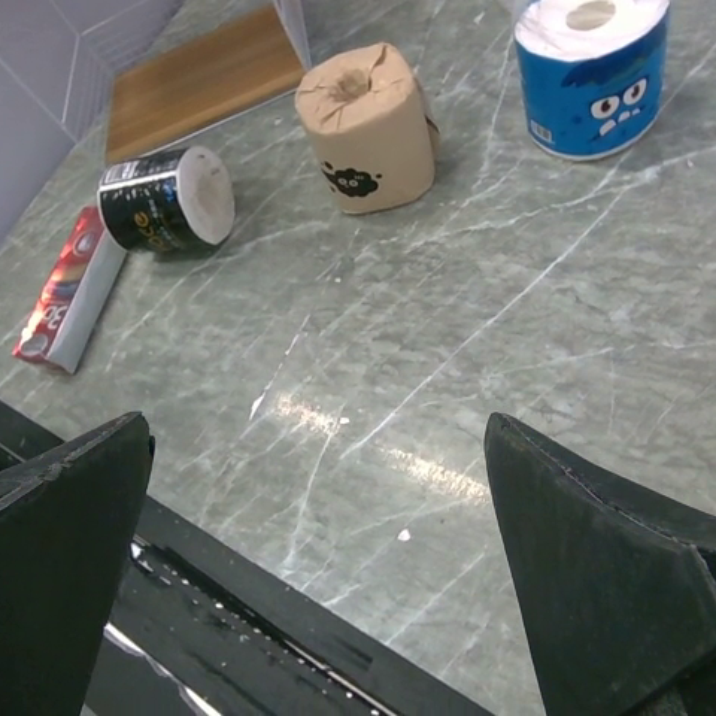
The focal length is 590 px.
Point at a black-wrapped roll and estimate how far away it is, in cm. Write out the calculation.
Pixel: (167, 202)
Edges: (100, 211), (232, 194)
Apparent size = √((232 − 100)² + (211 − 194)²) = 133 px
True size ≈ 13.4 cm
Depth = focal length × true size / apparent size = 590 × 13.4 / 133 = 59.4 cm
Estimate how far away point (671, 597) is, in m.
0.07
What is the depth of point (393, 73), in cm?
49.1
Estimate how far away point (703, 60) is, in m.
0.52
